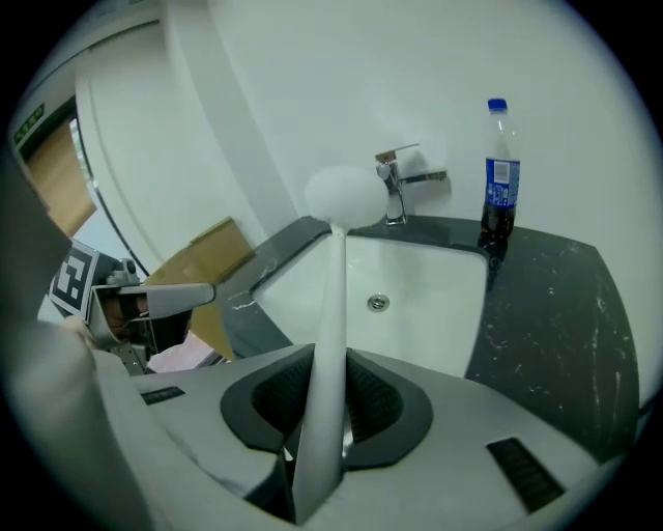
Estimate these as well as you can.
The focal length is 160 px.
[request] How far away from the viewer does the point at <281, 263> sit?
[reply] 45.2 centimeters.
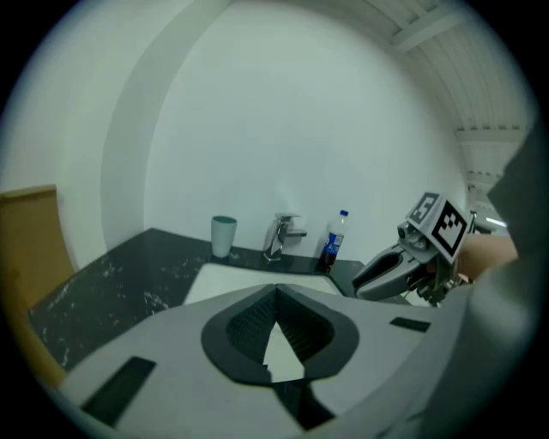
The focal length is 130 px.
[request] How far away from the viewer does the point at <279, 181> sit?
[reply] 48.6 centimeters.
